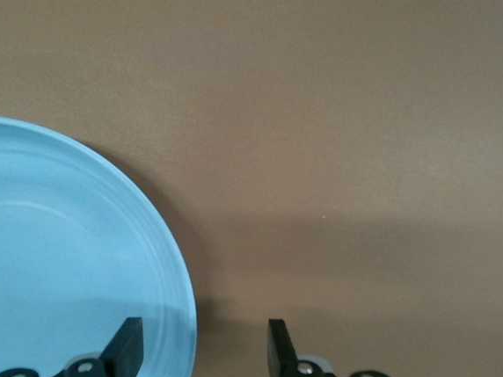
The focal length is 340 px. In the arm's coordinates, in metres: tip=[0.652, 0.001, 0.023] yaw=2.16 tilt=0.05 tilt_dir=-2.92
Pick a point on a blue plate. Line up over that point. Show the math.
Blue plate: pixel (61, 250)
Going straight down, the gripper lands at: (209, 318)
Gap right in the image ≈ -0.074 m
Gap up in the image ≈ 0.040 m
Image right, in the arm's axes = (cos(yaw), sin(yaw)) = (cos(2.16), sin(2.16)) = (-0.556, 0.831)
Image up, in the arm's axes = (-sin(yaw), cos(yaw)) = (-0.831, -0.556)
Move = gap right × image right + gap up × image up = -0.074 × (-0.556, 0.831) + 0.040 × (-0.831, -0.556) = (0.008, -0.084) m
Goal = tip + move = (0.652, 0.001) + (0.008, -0.084) = (0.660, -0.083) m
Distance to move = √(0.008² + (-0.084)²) = 0.084 m
Already lined up (within 0.02 m)? 0.084 ≥ 0.02, so no
